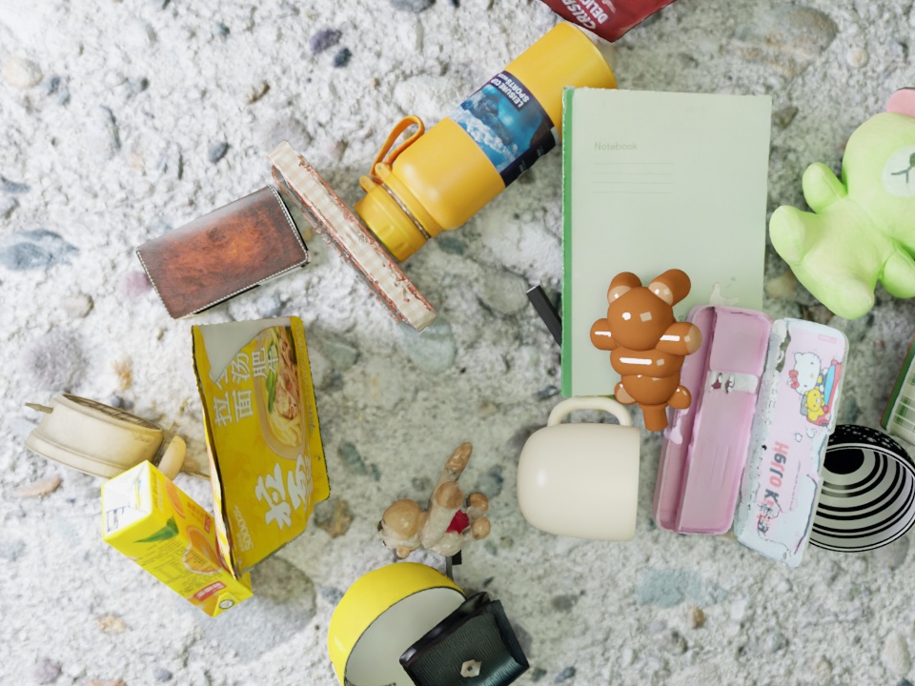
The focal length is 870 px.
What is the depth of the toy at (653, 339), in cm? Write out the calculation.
Endpoints: (660, 274), (660, 431)
Real size ≈ 12.7 cm
Size in the image = 431 − 274 = 157 px
Depth = focal length × real size ÷ size in the image = 870 × 12.7 ÷ 157 = 70.4 cm
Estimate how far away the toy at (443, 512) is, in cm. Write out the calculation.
Endpoints: (377, 530), (473, 448)
Real size ≈ 10.6 cm
Size in the image = √((473 − 377)² + (530 − 448)²) = 126 px
Depth = focal length × real size ÷ size in the image = 870 × 10.6 ÷ 126 = 73.2 cm
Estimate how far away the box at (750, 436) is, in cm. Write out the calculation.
Endpoints: (796, 318), (745, 546)
Real size ≈ 19.7 cm
Size in the image = √((796 − 745)² + (546 − 318)²) = 234 px
Depth = focal length × real size ÷ size in the image = 870 × 19.7 ÷ 234 = 73.2 cm
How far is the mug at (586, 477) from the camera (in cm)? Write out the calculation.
Endpoints: (579, 397), (579, 539)
Real size ≈ 11.9 cm
Size in the image = 539 − 397 = 142 px
Depth = focal length × real size ÷ size in the image = 870 × 11.9 ÷ 142 = 72.9 cm
